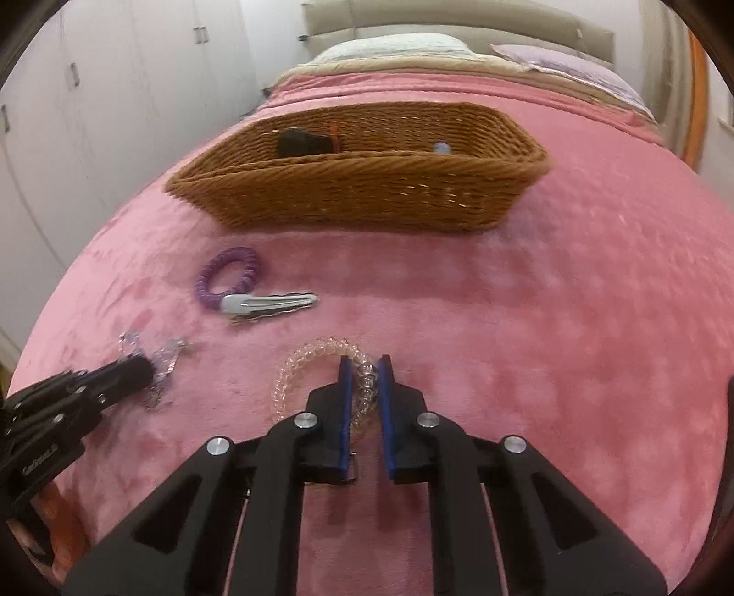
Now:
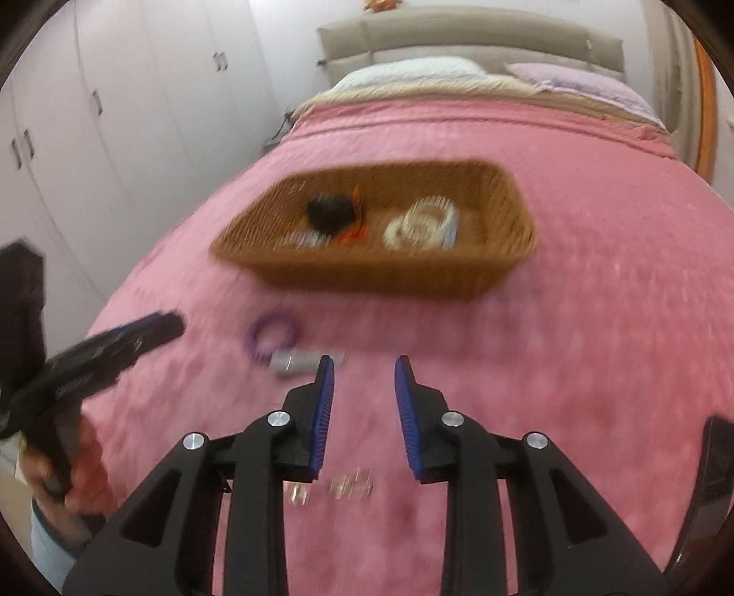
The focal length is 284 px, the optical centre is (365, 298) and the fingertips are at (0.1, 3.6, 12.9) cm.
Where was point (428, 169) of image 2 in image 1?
[414, 109]
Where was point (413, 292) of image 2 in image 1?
[400, 225]
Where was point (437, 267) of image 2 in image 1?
[434, 175]
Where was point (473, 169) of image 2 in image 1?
[465, 110]
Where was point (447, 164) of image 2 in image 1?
[436, 104]
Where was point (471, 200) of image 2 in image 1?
[464, 144]
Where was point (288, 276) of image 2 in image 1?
[252, 209]
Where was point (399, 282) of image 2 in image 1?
[385, 209]
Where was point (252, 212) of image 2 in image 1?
[217, 151]
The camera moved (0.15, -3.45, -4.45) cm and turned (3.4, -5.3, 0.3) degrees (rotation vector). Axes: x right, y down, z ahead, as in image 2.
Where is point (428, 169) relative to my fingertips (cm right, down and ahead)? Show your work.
In image 1: (414, 109)
Lens distortion: too large to triangulate
Estimated depth ~ 29.5 cm
Right of the camera ~ 7.1 cm
Down from the camera ~ -14.7 cm
Offset = (right, down, depth) - fingertips = (7.1, -14.7, 29.5) - (0.1, 3.6, 12.9) = (7.0, -18.3, 16.6) cm
If I closed now, would that point be between the fingertips? no
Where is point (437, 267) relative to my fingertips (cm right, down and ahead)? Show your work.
In image 1: (434, 175)
Lens distortion: too large to triangulate
Estimated depth ~ 18.5 cm
Right of the camera = (x - centre x) * depth / focal length = (437 - 365) * 18.5 / 284 = 4.7 cm
Down from the camera = (y - centre y) * depth / focal length = (267 - 298) * 18.5 / 284 = -2.0 cm
Offset = (right, down, depth) - fingertips = (4.7, -2.0, 18.5) - (0.1, 3.6, 12.9) = (4.6, -5.6, 5.6) cm
If I closed now, would that point be between the fingertips? no
